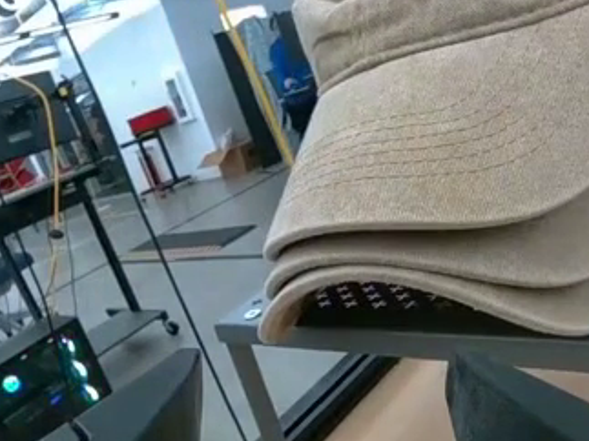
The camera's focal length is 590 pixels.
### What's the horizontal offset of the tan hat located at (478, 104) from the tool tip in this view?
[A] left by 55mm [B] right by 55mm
B

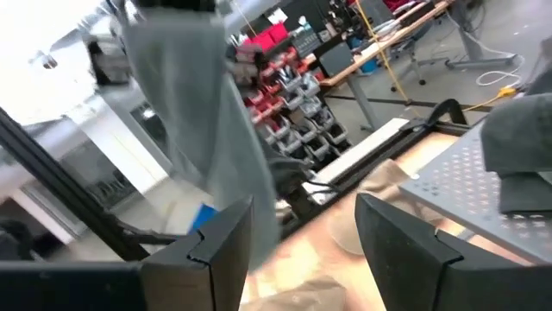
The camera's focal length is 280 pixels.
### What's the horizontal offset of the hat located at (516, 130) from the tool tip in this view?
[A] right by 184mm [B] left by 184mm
A

